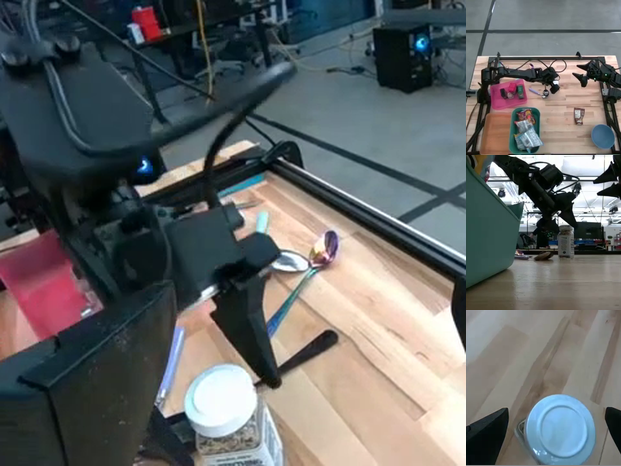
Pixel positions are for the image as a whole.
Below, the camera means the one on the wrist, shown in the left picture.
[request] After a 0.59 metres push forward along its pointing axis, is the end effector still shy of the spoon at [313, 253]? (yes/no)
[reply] No
